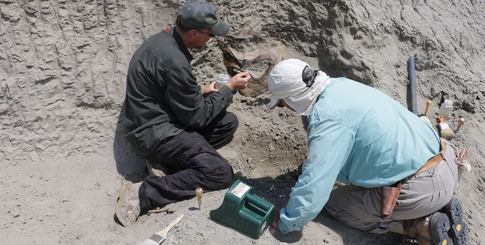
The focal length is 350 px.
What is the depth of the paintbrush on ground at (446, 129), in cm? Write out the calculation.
Edge pixels: (438, 116), (453, 137)
Real span ≈ 27.1 cm
Span in pixels = √((453 − 438)² + (137 − 116)²) = 26 px
Depth = focal length × real span ÷ span in pixels = 350 × 27.1 ÷ 26 = 364.8 cm
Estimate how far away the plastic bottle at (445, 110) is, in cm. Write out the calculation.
Edge pixels: (449, 99), (444, 119)
Real span ≈ 22.5 cm
Span in pixels = √((449 − 444)² + (119 − 99)²) = 21 px
Depth = focal length × real span ÷ span in pixels = 350 × 22.5 ÷ 21 = 375.0 cm
